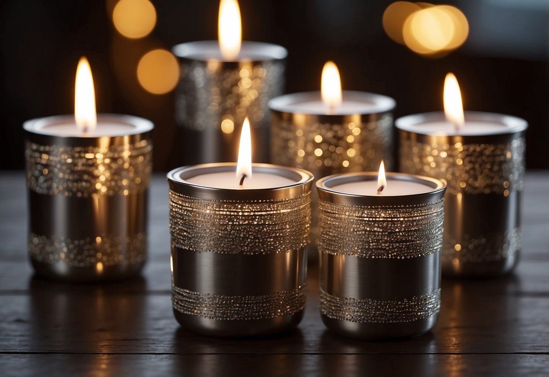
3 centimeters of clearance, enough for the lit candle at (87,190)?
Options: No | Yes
No

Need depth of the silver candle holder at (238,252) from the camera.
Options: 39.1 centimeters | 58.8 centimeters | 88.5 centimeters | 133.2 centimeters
58.8 centimeters

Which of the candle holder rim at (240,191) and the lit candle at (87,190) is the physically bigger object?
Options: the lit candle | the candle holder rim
the lit candle

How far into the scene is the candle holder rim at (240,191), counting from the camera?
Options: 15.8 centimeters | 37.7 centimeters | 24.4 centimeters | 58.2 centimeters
58.2 centimeters

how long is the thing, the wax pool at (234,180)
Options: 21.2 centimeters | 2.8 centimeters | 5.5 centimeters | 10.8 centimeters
5.5 centimeters

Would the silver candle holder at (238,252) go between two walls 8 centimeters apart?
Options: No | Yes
Yes

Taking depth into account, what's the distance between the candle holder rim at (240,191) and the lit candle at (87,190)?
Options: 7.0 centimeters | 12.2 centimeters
12.2 centimeters

